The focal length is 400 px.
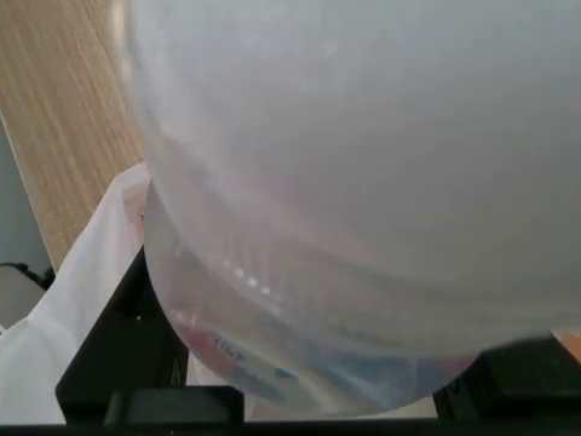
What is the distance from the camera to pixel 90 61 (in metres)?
0.267

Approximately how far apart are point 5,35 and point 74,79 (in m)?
0.069

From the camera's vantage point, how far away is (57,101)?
0.258 meters

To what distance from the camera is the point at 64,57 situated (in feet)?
0.876

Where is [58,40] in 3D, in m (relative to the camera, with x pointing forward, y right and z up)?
(0.271, -0.167, 0.128)

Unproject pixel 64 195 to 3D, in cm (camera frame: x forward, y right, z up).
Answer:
(24.1, -14.4, 1.4)

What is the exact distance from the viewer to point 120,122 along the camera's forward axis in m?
0.254

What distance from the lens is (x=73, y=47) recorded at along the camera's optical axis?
26.9 cm

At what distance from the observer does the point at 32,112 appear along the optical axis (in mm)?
255

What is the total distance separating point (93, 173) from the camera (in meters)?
0.245

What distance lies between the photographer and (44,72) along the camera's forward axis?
0.865ft

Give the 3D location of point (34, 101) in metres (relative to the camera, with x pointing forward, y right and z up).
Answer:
(0.257, -0.176, 0.080)

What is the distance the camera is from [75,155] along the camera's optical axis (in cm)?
24.8
